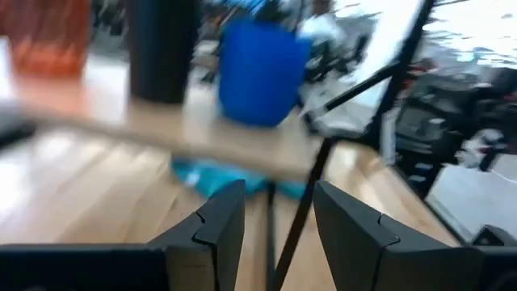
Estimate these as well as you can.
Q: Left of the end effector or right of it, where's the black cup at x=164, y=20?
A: left
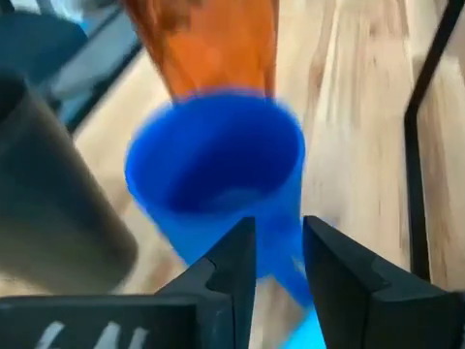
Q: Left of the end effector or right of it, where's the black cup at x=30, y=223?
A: left
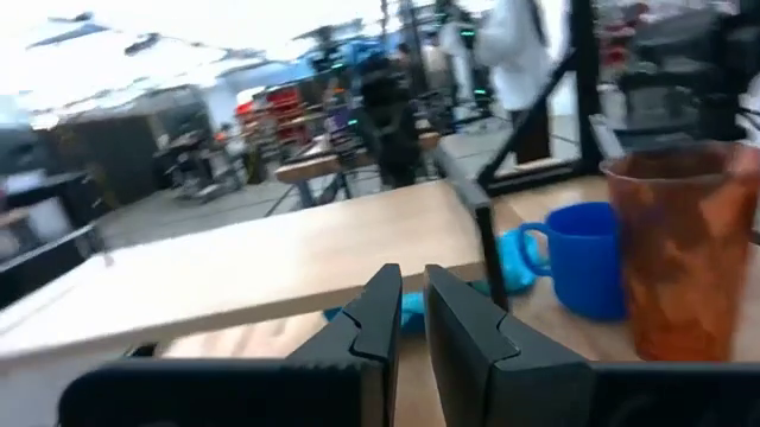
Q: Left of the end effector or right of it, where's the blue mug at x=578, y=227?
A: right
